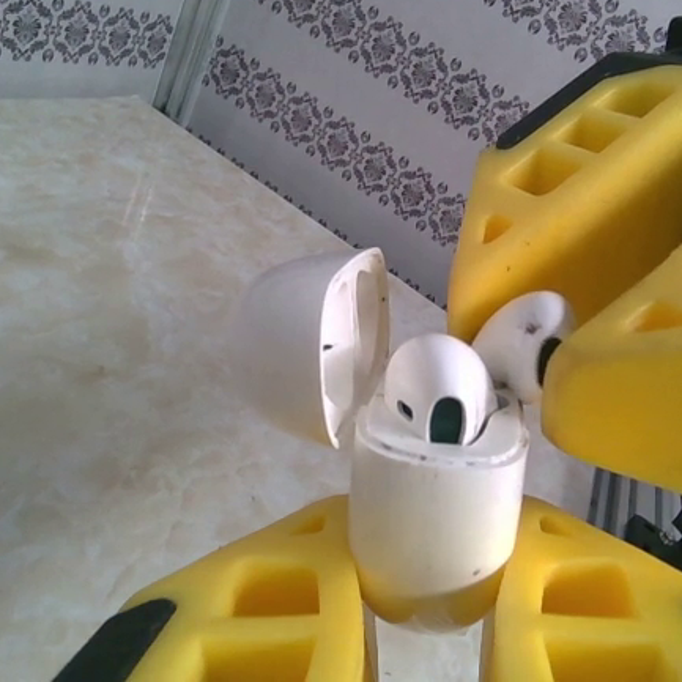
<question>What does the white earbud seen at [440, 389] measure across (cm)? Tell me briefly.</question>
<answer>To fit around the white earbud seen at [440, 389], the fingers should spread 1.3 cm.</answer>
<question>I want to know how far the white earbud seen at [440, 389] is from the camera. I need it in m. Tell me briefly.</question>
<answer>The range from the camera to the white earbud seen at [440, 389] is 0.068 m.</answer>
